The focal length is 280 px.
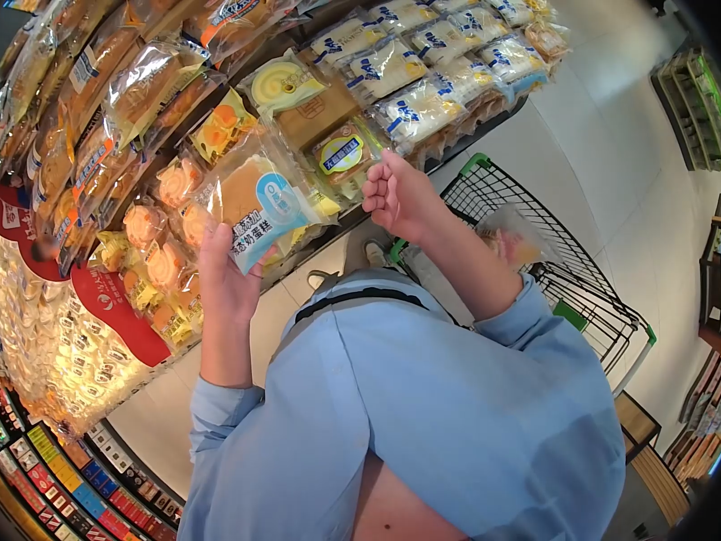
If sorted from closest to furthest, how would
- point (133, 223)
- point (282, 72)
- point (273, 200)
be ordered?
point (273, 200)
point (282, 72)
point (133, 223)

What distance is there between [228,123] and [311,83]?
133 mm

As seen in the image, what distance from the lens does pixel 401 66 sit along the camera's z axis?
0.32 m

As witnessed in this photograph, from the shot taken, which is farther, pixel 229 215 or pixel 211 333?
pixel 211 333

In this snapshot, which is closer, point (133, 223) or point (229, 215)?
point (229, 215)

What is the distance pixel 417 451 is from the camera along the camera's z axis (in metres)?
0.18

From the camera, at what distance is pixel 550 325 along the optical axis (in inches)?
11.41

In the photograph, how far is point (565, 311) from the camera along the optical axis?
77.8 centimetres

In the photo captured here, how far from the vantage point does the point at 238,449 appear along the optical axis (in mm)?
236

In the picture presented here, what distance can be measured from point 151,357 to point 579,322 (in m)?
1.19

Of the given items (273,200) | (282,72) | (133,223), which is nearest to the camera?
(273,200)

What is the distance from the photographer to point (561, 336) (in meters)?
0.27

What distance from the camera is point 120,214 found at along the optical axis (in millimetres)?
387

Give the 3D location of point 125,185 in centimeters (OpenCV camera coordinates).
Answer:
(-37.1, -13.6, 30.7)

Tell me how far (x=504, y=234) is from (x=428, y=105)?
598 mm

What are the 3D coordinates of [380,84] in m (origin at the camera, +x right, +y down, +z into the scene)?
(0.034, -0.265, 0.333)

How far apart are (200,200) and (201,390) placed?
0.25 m

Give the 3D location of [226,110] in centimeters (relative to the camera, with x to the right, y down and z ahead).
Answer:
(-19.0, -23.2, 31.8)

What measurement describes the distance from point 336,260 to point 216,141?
1.13 m

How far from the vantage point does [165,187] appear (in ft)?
1.18

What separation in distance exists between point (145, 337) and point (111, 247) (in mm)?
195

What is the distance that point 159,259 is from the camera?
1.246 ft
